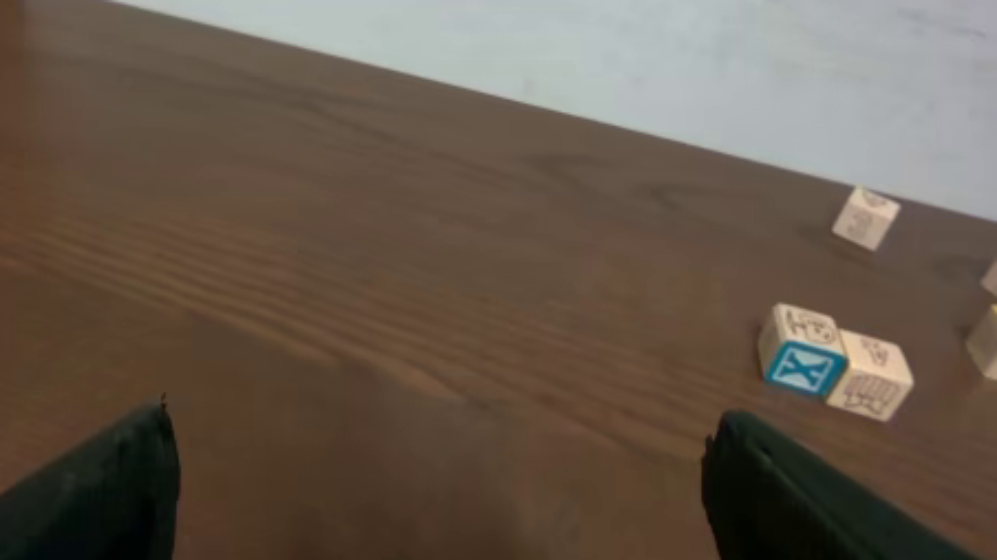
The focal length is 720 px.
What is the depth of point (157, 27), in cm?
63.5
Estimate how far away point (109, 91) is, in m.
0.521
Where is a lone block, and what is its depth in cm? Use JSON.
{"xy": [870, 214], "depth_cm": 49.4}
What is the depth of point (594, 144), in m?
0.573
